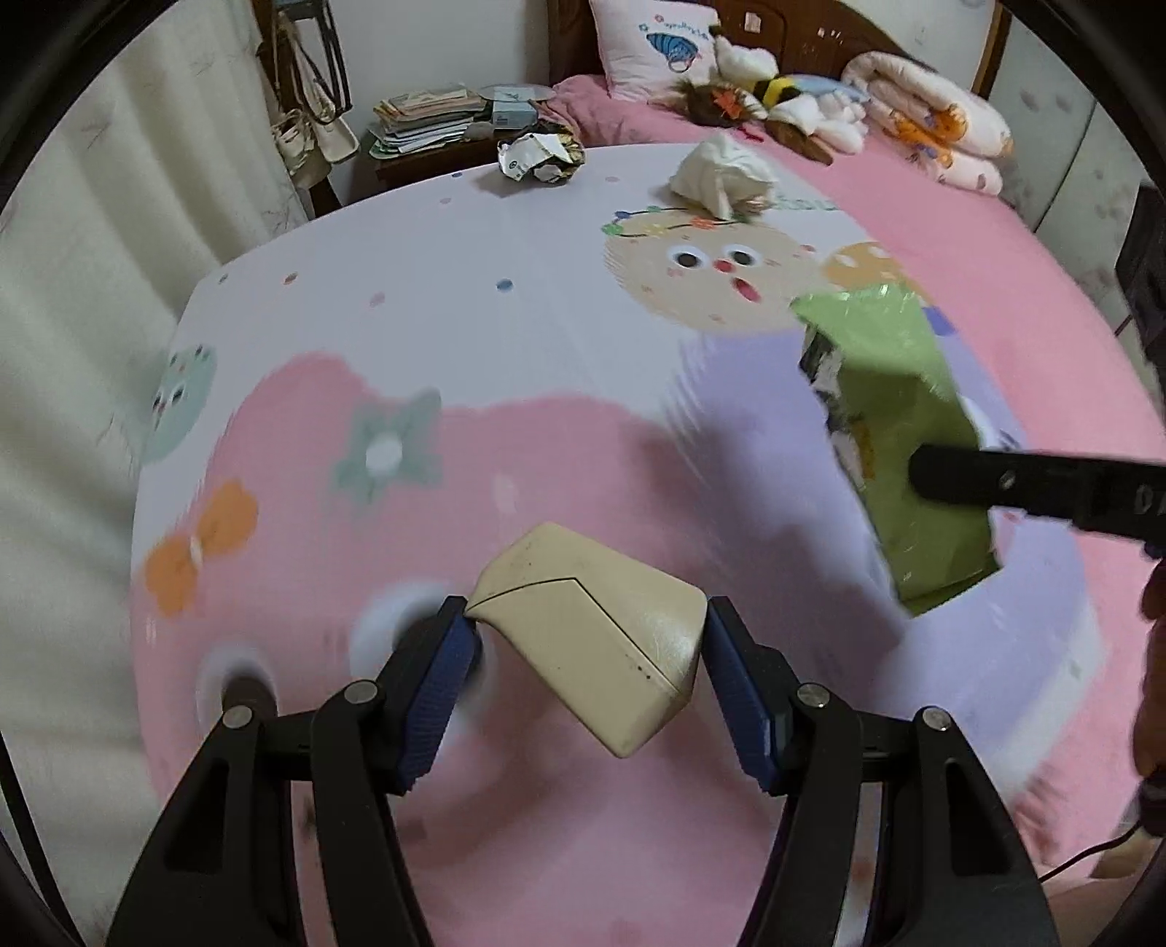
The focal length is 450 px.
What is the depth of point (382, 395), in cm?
22.8
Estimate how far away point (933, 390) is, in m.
0.110
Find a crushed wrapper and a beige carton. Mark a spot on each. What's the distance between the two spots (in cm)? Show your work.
Crushed wrapper: pixel (539, 156), depth ≈ 28.9 cm
Beige carton: pixel (598, 626), depth ≈ 10.3 cm
Difference across the image ≈ 30.6 cm
Depth difference = 28.9 - 10.3 = 18.6 cm
Total distance = √(difference across the image² + depth difference²) = √(30.6² + 18.6²) = 35.8 cm
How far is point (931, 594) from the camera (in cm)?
11.0
